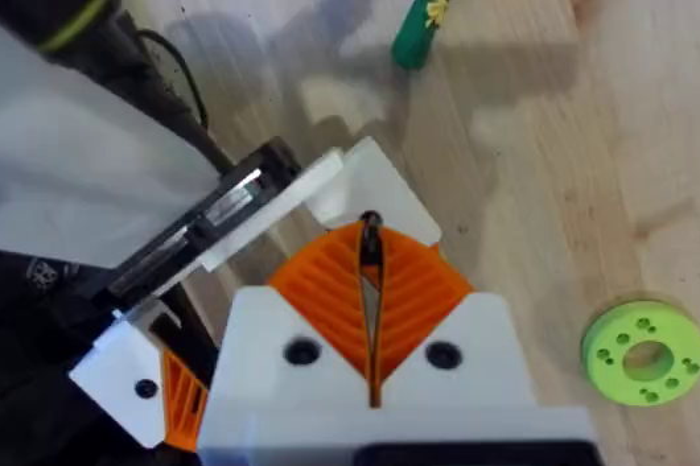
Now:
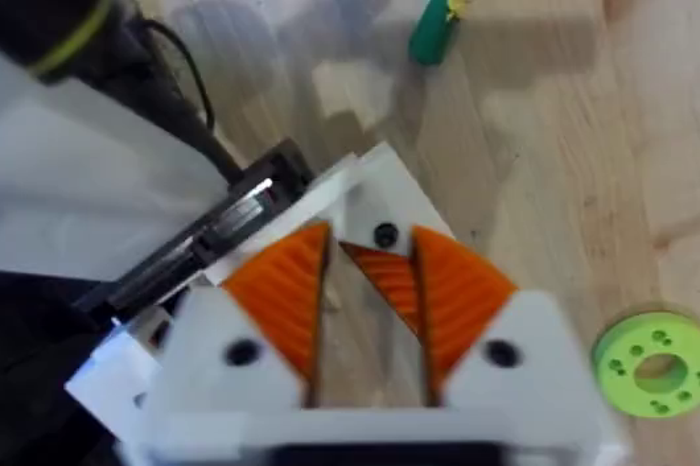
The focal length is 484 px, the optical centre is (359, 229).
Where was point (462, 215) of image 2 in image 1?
[449, 213]
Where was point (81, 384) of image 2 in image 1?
[84, 371]
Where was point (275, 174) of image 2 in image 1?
[263, 164]
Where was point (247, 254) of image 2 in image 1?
[239, 241]
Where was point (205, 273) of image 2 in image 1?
[202, 263]
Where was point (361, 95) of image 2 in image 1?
[346, 100]
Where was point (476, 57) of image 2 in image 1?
[455, 61]
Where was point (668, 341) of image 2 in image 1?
[653, 328]
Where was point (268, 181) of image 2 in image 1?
[257, 171]
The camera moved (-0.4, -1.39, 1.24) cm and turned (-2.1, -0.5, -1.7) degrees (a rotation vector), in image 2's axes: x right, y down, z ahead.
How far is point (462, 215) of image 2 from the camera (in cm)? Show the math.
In image 1: (449, 213)
Lens distortion: small
Without the rotation = (449, 213) rotated by (2.1, 0.5, 1.7) degrees = (454, 198)
Shift in y = 198 − 215 = -17 px
Pixels from centre = 198 − 229 = -31 px
Depth = (focal length × move down − pixels from centre × move ahead) ÷ shift = (484 × (-1.39) − (-31) × 1.24) ÷ (-17) = (-672.76 − (-38.44)) ÷ (-17) = -634.32 ÷ (-17) = 37.3 cm
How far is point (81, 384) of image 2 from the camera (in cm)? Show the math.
In image 1: (84, 371)
Lens distortion: small
Without the rotation = (84, 371) rotated by (2.1, 0.5, 1.7) degrees = (88, 343)
Shift in y = 343 − 384 = -41 px
Pixels from centre = 343 − 229 = 114 px
Depth = (focal length × move down − pixels from centre × move ahead) ÷ shift = (484 × (-1.39) − 114 × 1.24) ÷ (-41) = (-672.76 − 141.36) ÷ (-41) = -814.12 ÷ (-41) = 19.9 cm
